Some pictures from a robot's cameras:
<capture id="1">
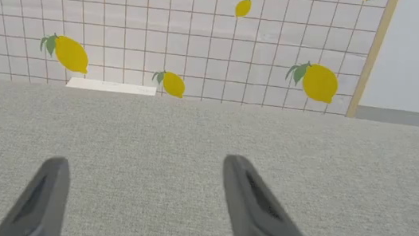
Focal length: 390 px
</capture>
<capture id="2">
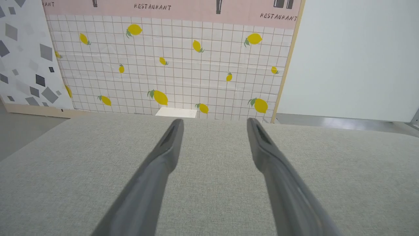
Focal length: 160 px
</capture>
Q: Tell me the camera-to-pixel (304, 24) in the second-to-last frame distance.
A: 91.9 cm, roughly.
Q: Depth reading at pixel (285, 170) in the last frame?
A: Estimated at 8.2 cm.
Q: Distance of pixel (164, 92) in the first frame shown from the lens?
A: Somewhere near 99.1 cm.
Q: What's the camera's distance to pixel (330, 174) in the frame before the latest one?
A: Roughly 34.8 cm.
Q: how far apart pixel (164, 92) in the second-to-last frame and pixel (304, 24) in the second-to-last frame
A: Estimated: 34.9 cm.
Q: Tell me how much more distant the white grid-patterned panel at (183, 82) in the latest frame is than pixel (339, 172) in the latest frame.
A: Just about 63.2 cm.
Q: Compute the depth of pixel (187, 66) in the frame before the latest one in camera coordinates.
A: The depth is 95.9 cm.
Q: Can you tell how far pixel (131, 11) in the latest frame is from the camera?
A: I'd say 76.4 cm.
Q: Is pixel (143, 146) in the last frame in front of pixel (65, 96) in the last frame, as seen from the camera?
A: yes
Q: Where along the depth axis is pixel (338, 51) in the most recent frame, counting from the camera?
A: Close to 95.7 cm.
